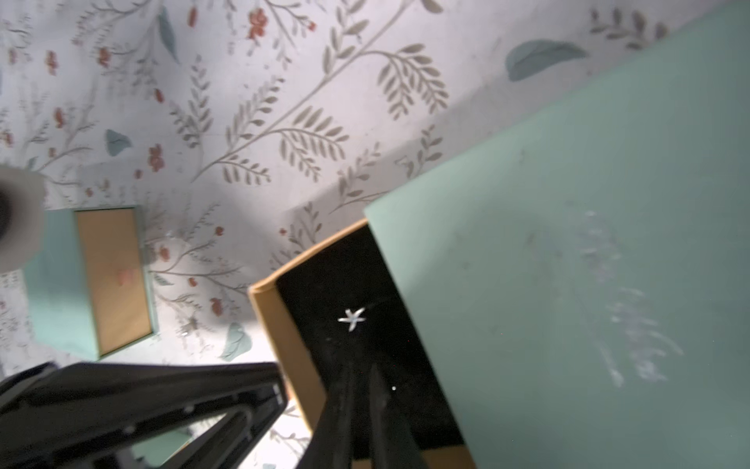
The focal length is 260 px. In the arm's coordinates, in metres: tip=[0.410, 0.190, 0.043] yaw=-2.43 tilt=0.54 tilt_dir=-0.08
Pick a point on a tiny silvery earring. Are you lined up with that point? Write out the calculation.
Tiny silvery earring: pixel (352, 318)
Where the gripper would land: (385, 348)
Gap right in the image ≈ -0.016 m
Gap up in the image ≈ 0.011 m
Image right, in the arm's axes = (cos(yaw), sin(yaw)) = (cos(-2.43), sin(-2.43)) = (-0.757, -0.653)
Image up, in the arm's axes = (-sin(yaw), cos(yaw)) = (0.653, -0.757)
Move = gap right × image right + gap up × image up = -0.016 × (-0.757, -0.653) + 0.011 × (0.653, -0.757) = (0.019, 0.002) m
Target = tip + move = (0.410, 0.190) + (0.019, 0.002) = (0.429, 0.192) m
Distance to move = √(0.019² + 0.002²) = 0.019 m
Lined up (within 0.02 m)? 0.019 < 0.02, so yes
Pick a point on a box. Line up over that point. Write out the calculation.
Box: pixel (92, 313)
Where the gripper would land: (385, 348)
Gap right in the image ≈ -0.185 m
Gap up in the image ≈ -0.006 m, after correcting for the viewing angle (in raw pixels, the point is above the landing spot)
Image right, in the arm's axes = (cos(yaw), sin(yaw)) = (cos(-2.43), sin(-2.43)) = (-0.757, -0.653)
Image up, in the arm's axes = (-sin(yaw), cos(yaw)) = (0.653, -0.757)
Move = gap right × image right + gap up × image up = -0.185 × (-0.757, -0.653) + (-0.006) × (0.653, -0.757) = (0.136, 0.125) m
Target = tip + move = (0.410, 0.190) + (0.136, 0.125) = (0.546, 0.315) m
Distance to move = √(0.136² + 0.125²) = 0.185 m
Lined up before the move (within 0.02 m)? 0.185 ≥ 0.02, so no
